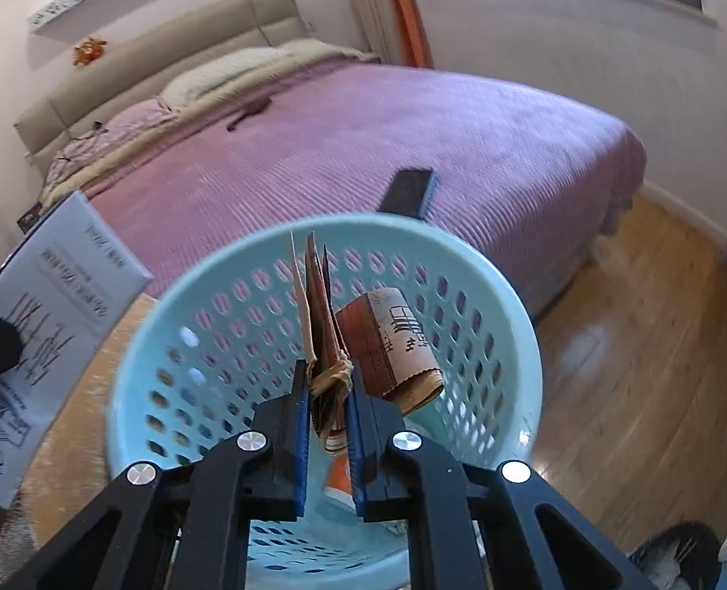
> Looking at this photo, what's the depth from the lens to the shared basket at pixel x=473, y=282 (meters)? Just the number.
0.22
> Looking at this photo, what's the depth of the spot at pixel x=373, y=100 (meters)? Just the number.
1.03
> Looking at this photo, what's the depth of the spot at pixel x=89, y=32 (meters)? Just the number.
1.20
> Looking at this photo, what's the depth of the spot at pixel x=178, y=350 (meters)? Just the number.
0.26
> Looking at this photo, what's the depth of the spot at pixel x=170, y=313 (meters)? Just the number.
0.25
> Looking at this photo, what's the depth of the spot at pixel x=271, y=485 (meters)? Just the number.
0.07
